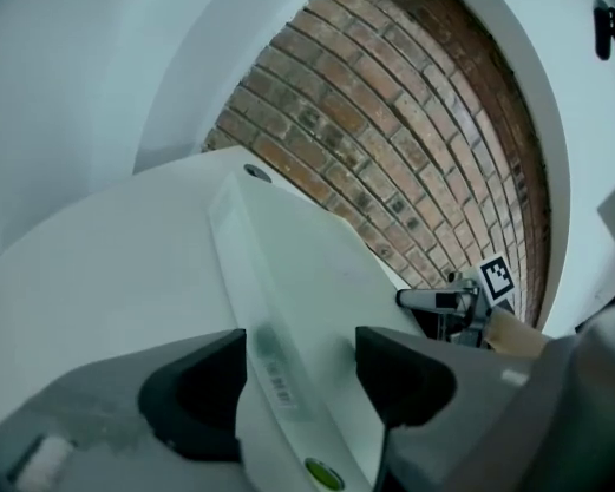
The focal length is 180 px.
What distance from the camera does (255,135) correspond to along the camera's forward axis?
1.212 ft

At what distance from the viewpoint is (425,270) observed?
0.58 meters

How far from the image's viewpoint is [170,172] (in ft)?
0.57

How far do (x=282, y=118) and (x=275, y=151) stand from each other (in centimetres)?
7.9

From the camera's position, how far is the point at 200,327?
0.372ft

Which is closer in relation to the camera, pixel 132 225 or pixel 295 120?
pixel 132 225

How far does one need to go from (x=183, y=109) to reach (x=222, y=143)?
0.14 metres

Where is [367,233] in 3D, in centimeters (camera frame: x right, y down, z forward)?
(17.5, -3.7, 50.5)

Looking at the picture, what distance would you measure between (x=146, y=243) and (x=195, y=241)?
0.04m

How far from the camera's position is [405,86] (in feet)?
0.95

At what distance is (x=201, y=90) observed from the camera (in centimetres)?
24.3

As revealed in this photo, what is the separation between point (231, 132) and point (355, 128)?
0.29 meters

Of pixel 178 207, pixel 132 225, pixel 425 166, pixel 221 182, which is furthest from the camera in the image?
pixel 425 166

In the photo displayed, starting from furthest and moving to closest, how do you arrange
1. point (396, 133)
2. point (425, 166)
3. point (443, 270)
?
1. point (443, 270)
2. point (425, 166)
3. point (396, 133)

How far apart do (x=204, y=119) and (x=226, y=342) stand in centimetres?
46.8

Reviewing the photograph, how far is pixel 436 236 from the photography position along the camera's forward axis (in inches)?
19.67

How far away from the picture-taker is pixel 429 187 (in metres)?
0.42

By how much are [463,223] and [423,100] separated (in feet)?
1.26

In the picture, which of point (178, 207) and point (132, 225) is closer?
point (132, 225)

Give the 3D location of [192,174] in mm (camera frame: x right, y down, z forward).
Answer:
(-153, -96, 202)

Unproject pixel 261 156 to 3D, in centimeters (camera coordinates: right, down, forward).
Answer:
(-11.2, -22.1, 39.8)

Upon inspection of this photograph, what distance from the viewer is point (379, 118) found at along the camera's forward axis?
13.32 inches

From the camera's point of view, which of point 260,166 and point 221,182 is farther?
point 260,166
